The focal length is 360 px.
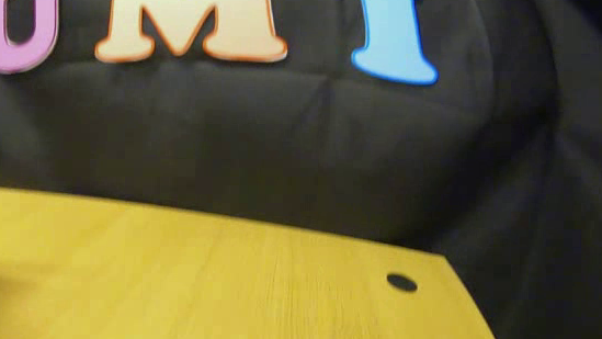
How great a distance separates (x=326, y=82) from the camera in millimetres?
685

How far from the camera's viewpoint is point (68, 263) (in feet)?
1.39

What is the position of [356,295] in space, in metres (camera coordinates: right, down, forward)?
(0.090, 0.196, 0.502)

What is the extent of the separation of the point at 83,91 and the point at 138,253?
44.3 cm

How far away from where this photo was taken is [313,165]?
725 mm

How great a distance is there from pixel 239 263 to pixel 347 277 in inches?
6.86

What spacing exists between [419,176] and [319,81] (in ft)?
0.91

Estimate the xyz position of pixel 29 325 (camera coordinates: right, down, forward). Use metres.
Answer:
(-0.288, 0.178, 0.270)

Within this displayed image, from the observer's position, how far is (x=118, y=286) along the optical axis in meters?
0.40

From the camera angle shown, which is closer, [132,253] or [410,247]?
[132,253]

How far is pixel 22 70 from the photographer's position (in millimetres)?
643

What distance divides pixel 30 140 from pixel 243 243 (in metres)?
0.58

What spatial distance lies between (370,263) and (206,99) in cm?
45.2

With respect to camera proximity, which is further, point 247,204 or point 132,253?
point 247,204

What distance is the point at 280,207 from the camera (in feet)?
2.46

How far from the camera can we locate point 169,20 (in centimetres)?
64.3

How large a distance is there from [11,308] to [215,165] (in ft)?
1.63

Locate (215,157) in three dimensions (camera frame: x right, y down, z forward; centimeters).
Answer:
(-16.8, -2.8, 71.9)

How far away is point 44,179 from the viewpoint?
2.367 ft

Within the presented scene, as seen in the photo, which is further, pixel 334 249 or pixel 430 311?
pixel 334 249

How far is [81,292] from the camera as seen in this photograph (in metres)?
0.36
